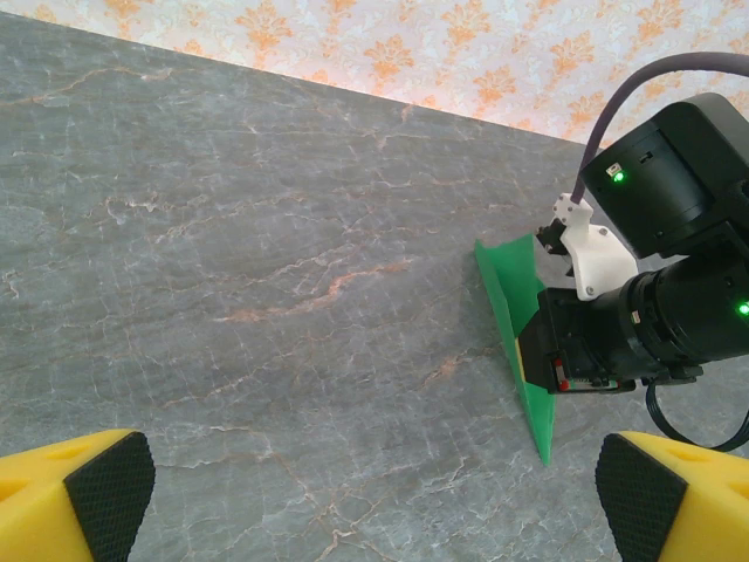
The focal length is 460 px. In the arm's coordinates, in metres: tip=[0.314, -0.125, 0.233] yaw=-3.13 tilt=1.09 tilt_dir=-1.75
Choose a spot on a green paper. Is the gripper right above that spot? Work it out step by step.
Green paper: at (513, 286)
Where the gripper would land: (250, 548)
Gap right in the image ~ 0.198 m
Gap up in the image ~ 0.207 m
Image right, in the arm's axes = (cos(yaw), sin(yaw)) = (cos(-3.13), sin(-3.13)) = (-1.000, -0.012)
Image up, in the arm's axes = (-sin(yaw), cos(yaw)) = (0.012, -1.000)
Move = gap right * image right + gap up * image up = 0.198 * (-1.000, -0.012) + 0.207 * (0.012, -1.000) = (-0.196, -0.209) m
Goal = tip + move = (0.314, -0.125) + (-0.196, -0.209) = (0.118, -0.334) m
Distance to move = sqrt((-0.196)**2 + (-0.209)**2) = 0.287 m
Lined up (within 0.02 m)? 0.287 >= 0.02, so no
